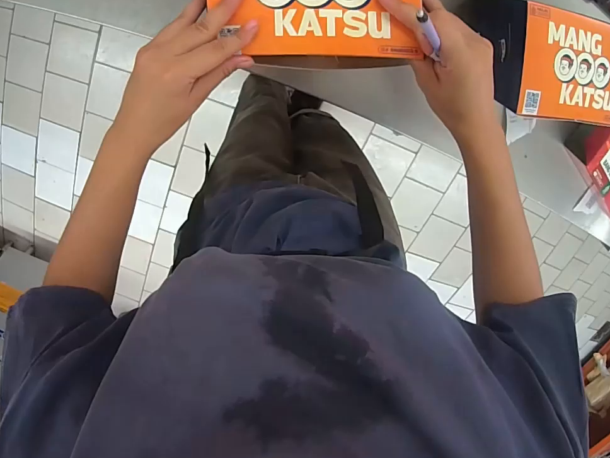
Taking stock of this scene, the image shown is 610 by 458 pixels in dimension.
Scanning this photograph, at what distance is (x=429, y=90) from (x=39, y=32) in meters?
1.421

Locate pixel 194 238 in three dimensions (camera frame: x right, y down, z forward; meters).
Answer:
(-0.155, 0.015, 0.535)

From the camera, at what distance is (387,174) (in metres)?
1.438

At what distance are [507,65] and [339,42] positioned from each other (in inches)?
7.33

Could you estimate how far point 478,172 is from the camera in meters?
0.315

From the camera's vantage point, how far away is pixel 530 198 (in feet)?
1.736

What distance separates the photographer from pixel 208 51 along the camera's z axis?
0.254m

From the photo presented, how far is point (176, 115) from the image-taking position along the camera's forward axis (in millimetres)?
283

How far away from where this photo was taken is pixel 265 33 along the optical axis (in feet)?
0.894

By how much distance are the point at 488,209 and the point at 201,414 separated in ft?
0.944

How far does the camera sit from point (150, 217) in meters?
1.559

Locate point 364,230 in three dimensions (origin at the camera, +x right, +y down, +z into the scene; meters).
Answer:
(0.072, 0.003, 0.466)

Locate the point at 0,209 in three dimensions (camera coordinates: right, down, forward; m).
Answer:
(-1.505, -0.055, 1.501)

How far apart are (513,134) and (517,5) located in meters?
0.211

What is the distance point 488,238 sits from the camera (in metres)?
0.341

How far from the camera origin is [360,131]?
1.369 metres

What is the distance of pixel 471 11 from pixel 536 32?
0.116m
